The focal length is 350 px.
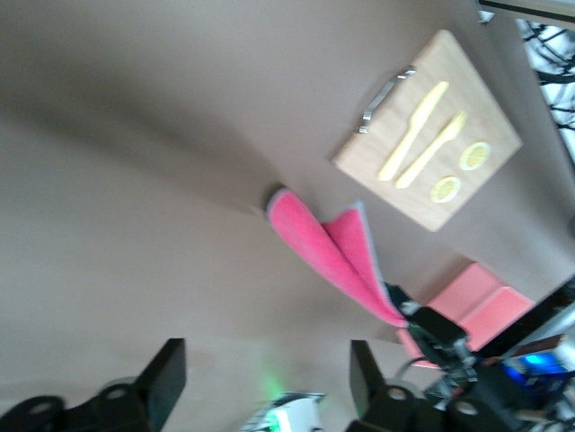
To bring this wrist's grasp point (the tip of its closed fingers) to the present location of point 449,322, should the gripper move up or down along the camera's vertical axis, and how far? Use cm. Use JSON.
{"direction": "down", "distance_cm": 4.3}

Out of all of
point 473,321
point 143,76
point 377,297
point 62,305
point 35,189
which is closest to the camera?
point 377,297

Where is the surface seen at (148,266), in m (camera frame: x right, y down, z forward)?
(-0.225, 0.074, 0.551)

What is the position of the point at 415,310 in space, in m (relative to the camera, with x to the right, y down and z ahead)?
(0.134, 0.096, 0.370)

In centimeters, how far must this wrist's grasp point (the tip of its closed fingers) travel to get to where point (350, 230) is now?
29.2

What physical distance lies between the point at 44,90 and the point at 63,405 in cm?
37.4

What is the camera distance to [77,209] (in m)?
0.452

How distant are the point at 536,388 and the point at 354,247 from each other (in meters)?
0.217

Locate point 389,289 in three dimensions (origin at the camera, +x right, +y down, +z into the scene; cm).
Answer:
(11.6, 8.1, 40.6)

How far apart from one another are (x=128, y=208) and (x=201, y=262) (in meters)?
0.158

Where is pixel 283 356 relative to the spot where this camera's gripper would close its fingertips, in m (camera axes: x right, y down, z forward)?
(-0.007, 0.282, 0.709)

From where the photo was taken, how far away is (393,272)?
82.4 cm

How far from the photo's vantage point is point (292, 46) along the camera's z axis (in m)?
0.427

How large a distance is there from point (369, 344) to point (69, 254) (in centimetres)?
81.5

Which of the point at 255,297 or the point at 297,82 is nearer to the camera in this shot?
the point at 297,82

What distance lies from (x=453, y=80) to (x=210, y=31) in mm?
378

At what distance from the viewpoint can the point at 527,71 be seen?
1.955 feet

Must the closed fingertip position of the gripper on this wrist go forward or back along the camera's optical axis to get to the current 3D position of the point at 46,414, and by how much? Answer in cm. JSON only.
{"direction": "back", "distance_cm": 6.7}

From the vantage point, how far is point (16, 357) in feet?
1.851

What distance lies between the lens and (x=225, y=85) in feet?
1.401

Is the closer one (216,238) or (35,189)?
(35,189)

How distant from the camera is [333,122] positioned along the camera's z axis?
0.517m

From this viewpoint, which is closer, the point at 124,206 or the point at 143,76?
the point at 143,76

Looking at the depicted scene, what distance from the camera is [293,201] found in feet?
1.789

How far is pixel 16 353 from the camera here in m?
0.559

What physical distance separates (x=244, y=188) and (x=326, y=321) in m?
0.459

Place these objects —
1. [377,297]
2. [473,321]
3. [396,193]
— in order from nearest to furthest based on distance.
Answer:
[377,297] → [396,193] → [473,321]
